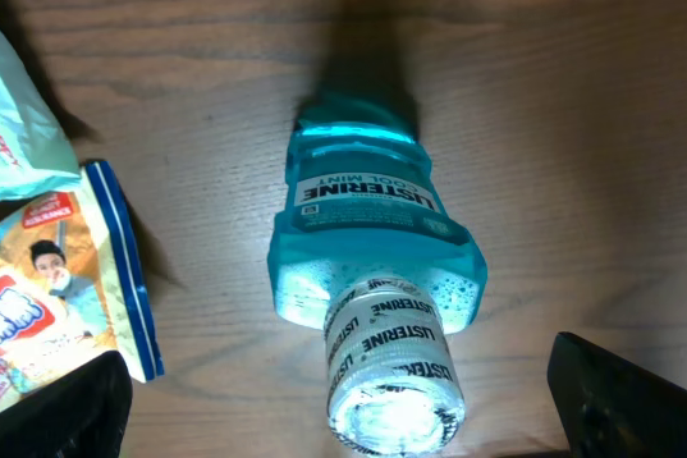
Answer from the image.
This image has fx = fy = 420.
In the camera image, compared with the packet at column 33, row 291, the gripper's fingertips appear lower.
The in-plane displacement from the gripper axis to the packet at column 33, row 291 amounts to 17.7 cm to the left and 6.6 cm down.
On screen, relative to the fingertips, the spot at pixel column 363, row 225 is higher.
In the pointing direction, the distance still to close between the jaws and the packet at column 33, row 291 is 13.5 cm.
